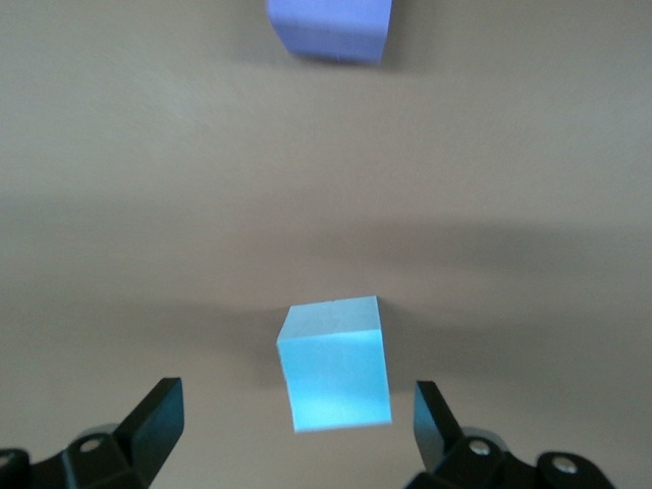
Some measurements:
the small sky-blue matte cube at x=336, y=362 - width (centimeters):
5.9
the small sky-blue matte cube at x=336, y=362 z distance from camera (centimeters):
22.3
